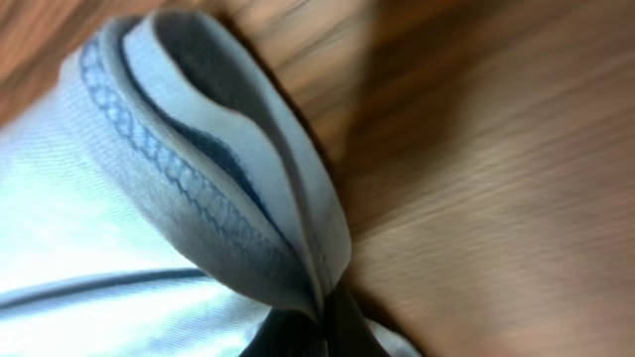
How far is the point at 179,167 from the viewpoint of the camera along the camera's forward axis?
0.242 ft

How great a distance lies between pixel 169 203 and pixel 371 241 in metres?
0.056

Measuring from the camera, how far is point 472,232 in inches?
3.45

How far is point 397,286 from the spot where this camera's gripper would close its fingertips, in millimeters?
29

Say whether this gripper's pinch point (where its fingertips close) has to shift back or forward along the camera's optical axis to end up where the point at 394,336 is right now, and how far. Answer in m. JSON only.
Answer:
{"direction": "forward", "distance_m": 0.023}

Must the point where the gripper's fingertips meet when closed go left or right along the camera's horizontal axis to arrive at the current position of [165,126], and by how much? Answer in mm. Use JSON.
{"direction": "left", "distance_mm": 33}

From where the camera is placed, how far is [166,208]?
0.251ft

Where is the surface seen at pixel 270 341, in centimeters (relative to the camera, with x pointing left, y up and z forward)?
(0.8, -3.0, 5.8)

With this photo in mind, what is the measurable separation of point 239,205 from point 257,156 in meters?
0.013

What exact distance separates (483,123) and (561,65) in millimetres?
17

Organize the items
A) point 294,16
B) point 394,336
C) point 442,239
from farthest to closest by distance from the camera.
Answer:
point 394,336, point 442,239, point 294,16

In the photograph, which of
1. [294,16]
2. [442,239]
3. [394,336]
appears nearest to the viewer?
[294,16]

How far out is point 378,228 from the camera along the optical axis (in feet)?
0.301

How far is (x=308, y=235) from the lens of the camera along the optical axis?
0.086m

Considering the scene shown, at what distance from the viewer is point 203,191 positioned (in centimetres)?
7.6

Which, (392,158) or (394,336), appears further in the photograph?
(394,336)

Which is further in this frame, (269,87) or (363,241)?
(363,241)

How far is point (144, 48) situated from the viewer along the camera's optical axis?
0.065 m

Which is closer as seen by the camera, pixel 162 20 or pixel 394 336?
pixel 162 20

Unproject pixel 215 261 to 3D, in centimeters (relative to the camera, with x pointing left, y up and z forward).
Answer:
(2.5, -2.1, 8.2)

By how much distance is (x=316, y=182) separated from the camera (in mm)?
82

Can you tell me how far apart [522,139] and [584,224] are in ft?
0.105

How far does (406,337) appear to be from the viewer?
121 mm

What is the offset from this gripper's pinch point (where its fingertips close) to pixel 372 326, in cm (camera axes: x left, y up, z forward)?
(-2.1, -1.9, 2.0)

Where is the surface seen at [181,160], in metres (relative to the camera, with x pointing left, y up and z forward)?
(0.031, 0.004, 0.073)

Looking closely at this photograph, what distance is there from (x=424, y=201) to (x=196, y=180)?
0.057m
